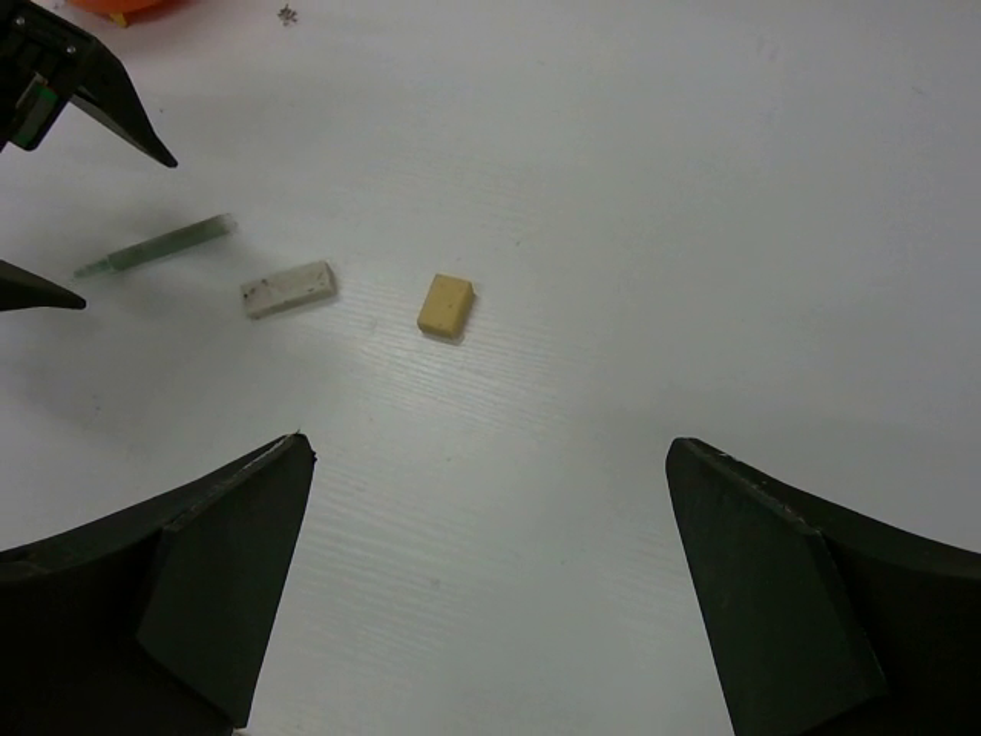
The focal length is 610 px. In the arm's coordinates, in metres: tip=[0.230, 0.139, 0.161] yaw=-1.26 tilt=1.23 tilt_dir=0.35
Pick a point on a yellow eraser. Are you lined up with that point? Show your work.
Yellow eraser: at (448, 305)
Spot straight below the gripper: (526, 525)
Offset right in the picture ≈ -0.039 m
Offset up in the picture ≈ 0.118 m
Picture right, in the arm's axes = (cos(yaw), sin(yaw)) = (cos(-1.26), sin(-1.26)) = (0.306, -0.952)
Picture up, in the arm's axes = (-sin(yaw), cos(yaw)) = (0.952, 0.306)
Move = offset right · picture right + offset up · picture up = -0.039 · (0.306, -0.952) + 0.118 · (0.952, 0.306) = (0.100, 0.073) m
Goal = tip + move = (0.230, 0.139) + (0.100, 0.073) = (0.330, 0.212) m
Distance to move = √(0.100² + 0.073²) = 0.124 m
Lined up (within 0.02 m)? 0.124 ≥ 0.02, so no
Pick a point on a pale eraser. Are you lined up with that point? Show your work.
Pale eraser: at (304, 284)
Spot straight below the gripper: (526, 525)
Offset right in the picture ≈ -0.124 m
Offset up in the picture ≈ 0.137 m
Picture right, in the arm's axes = (cos(yaw), sin(yaw)) = (cos(-1.26), sin(-1.26)) = (0.306, -0.952)
Picture up, in the arm's axes = (-sin(yaw), cos(yaw)) = (0.952, 0.306)
Move = offset right · picture right + offset up · picture up = -0.124 · (0.306, -0.952) + 0.137 · (0.952, 0.306) = (0.092, 0.160) m
Goal = tip + move = (0.230, 0.139) + (0.092, 0.160) = (0.322, 0.299) m
Distance to move = √(0.092² + 0.160²) = 0.185 m
Lined up (within 0.02 m)? 0.185 ≥ 0.02, so no
